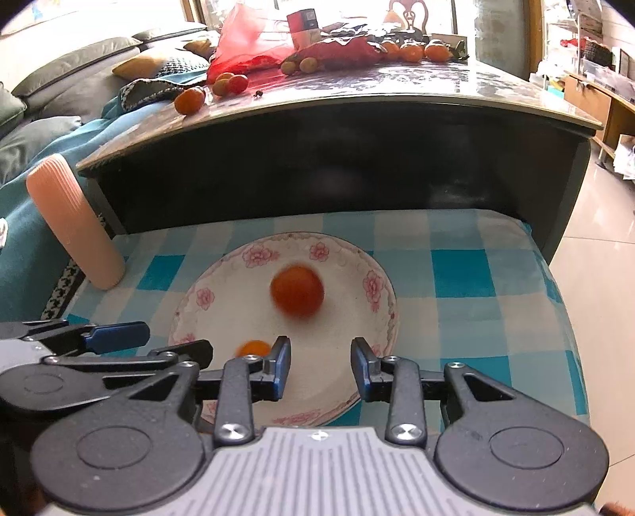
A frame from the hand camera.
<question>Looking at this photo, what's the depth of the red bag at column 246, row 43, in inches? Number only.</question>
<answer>20.3</answer>
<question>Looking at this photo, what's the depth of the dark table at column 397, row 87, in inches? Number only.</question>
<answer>8.7</answer>
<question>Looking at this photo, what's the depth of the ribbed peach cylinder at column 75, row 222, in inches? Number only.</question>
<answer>9.9</answer>
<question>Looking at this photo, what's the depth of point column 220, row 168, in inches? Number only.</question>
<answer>11.6</answer>
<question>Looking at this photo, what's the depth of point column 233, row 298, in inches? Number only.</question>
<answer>10.5</answer>
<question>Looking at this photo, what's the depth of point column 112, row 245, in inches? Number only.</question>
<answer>12.6</answer>
